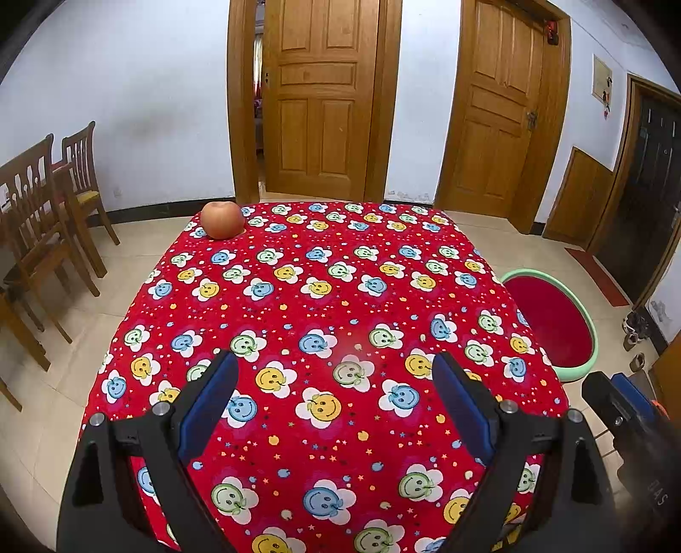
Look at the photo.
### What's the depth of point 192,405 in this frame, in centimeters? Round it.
Approximately 7 cm.

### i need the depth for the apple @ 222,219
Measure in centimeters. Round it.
Roughly 39 cm from the viewpoint.

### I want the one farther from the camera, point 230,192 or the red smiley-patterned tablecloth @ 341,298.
point 230,192

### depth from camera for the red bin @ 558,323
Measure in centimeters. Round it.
I'd say 40 cm.

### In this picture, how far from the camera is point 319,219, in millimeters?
Looks like 473 mm.

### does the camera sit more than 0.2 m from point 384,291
yes

